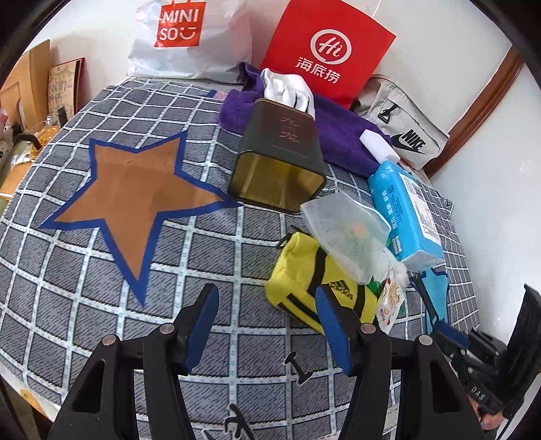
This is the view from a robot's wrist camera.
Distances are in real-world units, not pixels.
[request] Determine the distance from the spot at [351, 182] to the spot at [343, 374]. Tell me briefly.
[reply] 258 mm
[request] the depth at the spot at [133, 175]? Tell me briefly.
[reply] 168 mm.
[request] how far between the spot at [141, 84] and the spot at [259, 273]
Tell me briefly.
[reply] Around 379 mm, point to point.
